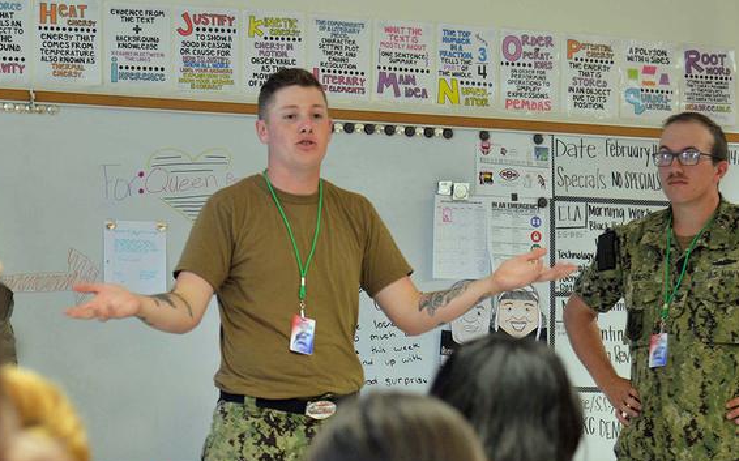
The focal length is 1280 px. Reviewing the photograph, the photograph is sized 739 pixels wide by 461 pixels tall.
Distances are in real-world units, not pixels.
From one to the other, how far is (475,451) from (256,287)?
2225 mm

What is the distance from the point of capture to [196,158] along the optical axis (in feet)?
16.5

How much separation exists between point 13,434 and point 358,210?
296cm

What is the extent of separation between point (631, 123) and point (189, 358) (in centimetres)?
218

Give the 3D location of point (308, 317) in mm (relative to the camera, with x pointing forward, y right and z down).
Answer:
(3474, -165, 238)

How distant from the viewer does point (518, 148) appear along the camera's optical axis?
5471 millimetres

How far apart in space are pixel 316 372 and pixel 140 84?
201 cm

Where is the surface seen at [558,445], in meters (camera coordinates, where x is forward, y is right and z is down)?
(1.79, 0.26, 0.30)

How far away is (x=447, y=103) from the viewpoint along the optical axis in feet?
17.8

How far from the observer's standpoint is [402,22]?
5.41 metres

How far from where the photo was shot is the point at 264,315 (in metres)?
3.44

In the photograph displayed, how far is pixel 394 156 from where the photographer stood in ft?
17.4

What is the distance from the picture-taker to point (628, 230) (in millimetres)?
4294

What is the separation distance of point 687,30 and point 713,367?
7.49 feet

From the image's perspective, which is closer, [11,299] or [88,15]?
[11,299]

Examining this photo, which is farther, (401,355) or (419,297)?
(401,355)

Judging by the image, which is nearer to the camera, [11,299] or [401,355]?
[11,299]

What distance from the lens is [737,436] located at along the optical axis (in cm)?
392

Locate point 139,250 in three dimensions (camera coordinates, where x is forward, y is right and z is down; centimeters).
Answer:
(493, -90, 8)

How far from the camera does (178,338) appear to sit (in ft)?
16.3

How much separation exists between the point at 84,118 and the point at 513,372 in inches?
135
